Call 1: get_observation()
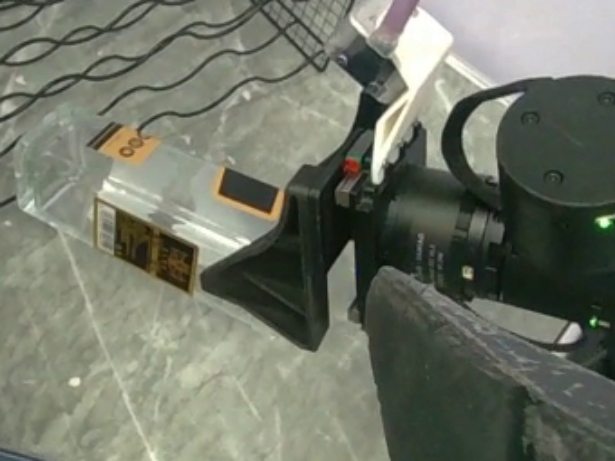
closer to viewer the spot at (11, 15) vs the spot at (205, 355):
the spot at (205, 355)
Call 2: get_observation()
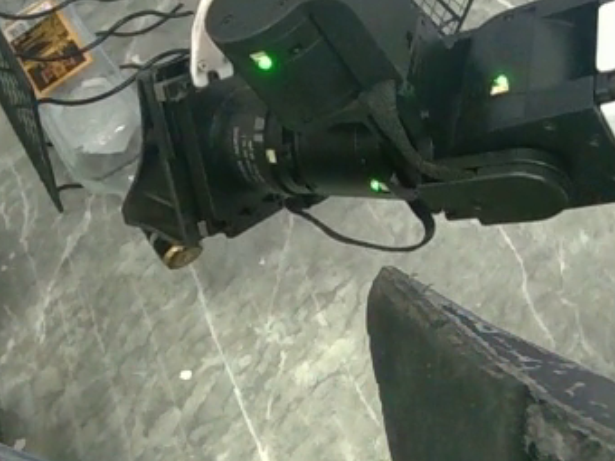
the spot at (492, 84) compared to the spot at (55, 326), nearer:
the spot at (492, 84)
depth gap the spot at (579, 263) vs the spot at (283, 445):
0.11 m
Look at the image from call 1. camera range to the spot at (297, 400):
0.55 m
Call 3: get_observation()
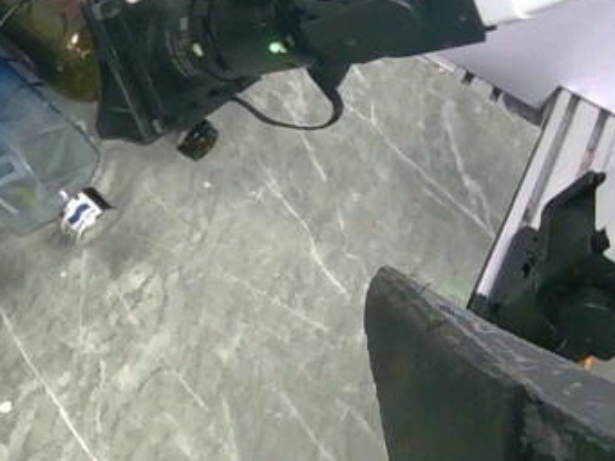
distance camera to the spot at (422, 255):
0.62 m
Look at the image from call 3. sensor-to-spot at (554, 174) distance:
0.72 m
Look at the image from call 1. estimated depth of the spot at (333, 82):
0.72 m
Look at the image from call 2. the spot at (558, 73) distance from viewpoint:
0.30 m
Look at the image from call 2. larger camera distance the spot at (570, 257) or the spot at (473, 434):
the spot at (570, 257)
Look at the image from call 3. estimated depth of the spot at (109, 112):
0.52 m
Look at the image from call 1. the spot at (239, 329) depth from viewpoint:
0.56 m
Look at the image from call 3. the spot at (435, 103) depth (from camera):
0.72 m
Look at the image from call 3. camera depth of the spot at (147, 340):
0.51 m
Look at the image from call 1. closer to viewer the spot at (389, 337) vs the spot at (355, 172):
the spot at (389, 337)
